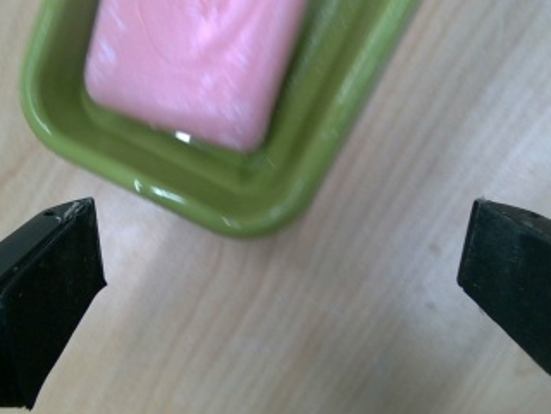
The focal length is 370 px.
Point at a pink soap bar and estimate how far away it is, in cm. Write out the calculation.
Pixel: (195, 59)
Edge pixels: (95, 27), (281, 78)
Size in the image = √((281 − 95)² + (78 − 27)²) = 193 px
Actual size ≈ 5.2 cm
Distance = focal length × actual size ÷ size in the image = 370 × 5.2 ÷ 193 = 10.0 cm
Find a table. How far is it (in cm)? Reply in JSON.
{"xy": [359, 344], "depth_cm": 15.2}
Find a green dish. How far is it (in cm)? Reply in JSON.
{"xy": [255, 202], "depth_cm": 11.5}
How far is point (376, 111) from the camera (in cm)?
13.4
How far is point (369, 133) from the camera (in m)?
0.136
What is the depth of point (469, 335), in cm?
14.7
